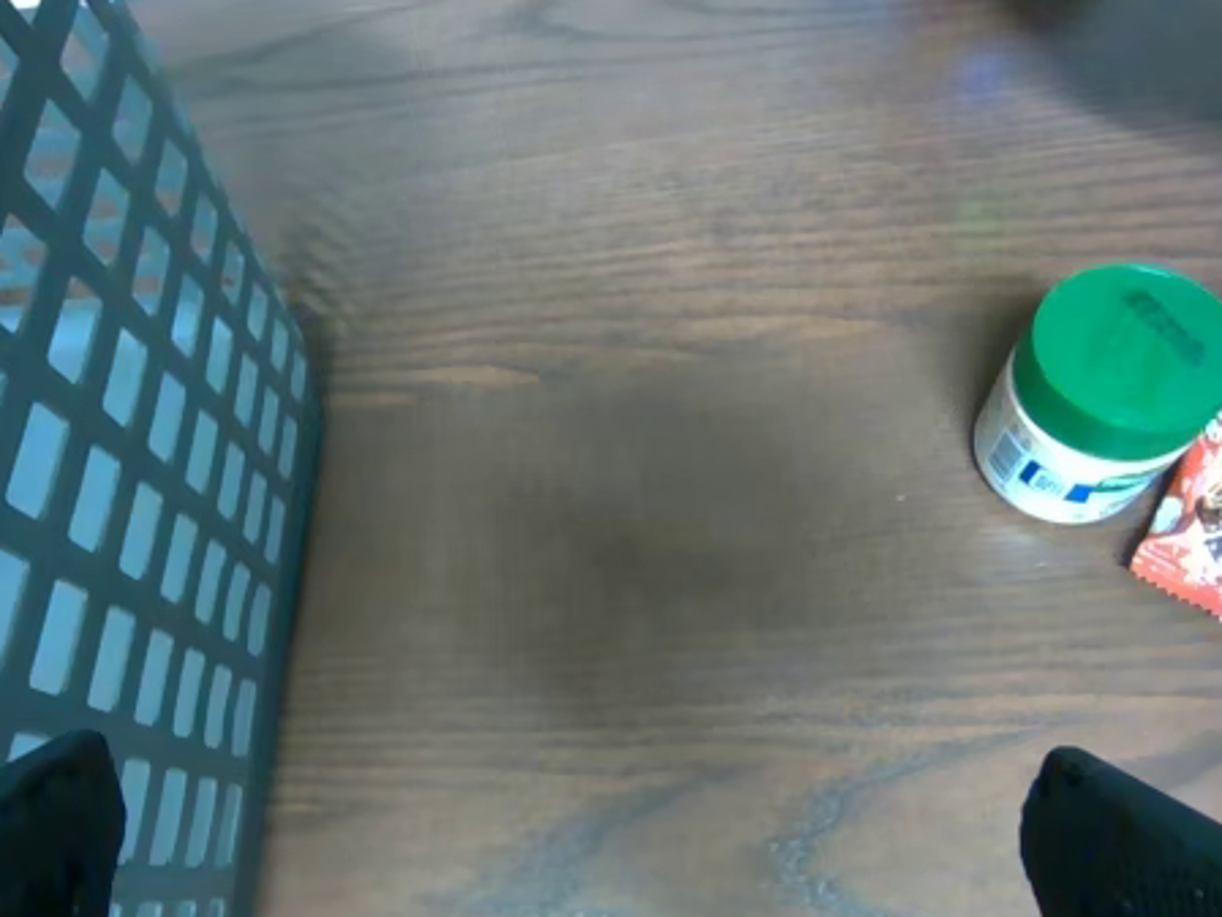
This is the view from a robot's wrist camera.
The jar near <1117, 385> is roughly 6.3 cm across.
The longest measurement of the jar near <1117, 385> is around 10.0 cm.
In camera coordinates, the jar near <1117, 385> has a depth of 28.6 cm.
